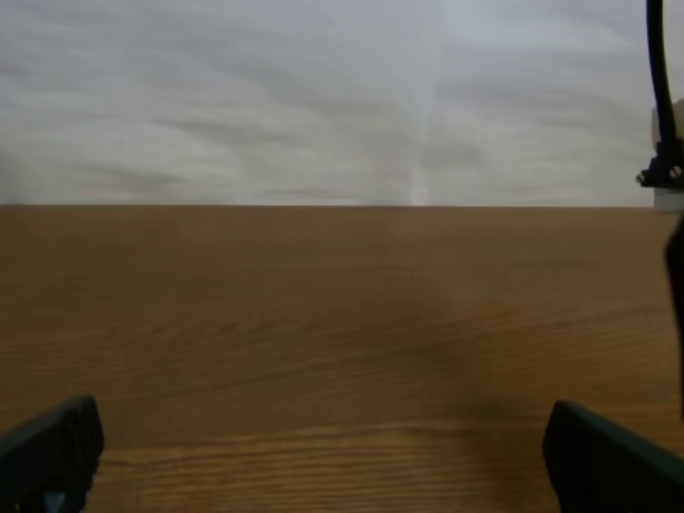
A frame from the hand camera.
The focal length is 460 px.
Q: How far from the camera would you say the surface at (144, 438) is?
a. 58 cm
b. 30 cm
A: b
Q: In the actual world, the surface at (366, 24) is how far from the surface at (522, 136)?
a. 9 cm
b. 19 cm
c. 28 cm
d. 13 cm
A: c
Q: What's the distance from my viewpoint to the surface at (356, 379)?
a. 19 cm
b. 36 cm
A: b
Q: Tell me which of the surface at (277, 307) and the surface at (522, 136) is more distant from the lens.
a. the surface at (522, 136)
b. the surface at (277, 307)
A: a
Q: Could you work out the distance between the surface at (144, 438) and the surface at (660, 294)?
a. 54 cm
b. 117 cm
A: a
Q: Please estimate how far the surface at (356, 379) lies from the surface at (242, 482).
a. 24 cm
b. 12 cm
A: b
